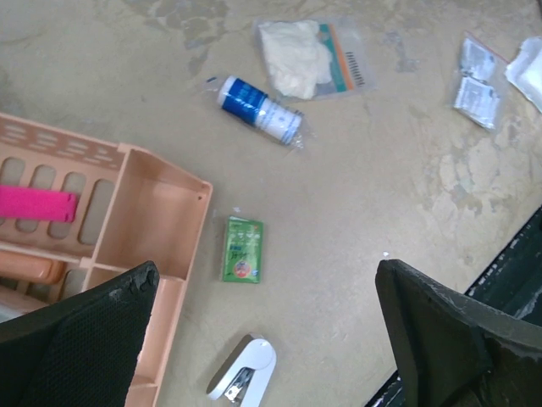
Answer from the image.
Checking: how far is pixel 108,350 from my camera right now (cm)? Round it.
~11 centimeters
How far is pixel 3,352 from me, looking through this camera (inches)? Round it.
~3 inches
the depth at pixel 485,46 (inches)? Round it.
~18 inches
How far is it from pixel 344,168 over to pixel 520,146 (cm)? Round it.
~26 centimeters
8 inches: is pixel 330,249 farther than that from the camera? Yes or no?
Yes
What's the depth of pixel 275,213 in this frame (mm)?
~364 millimeters
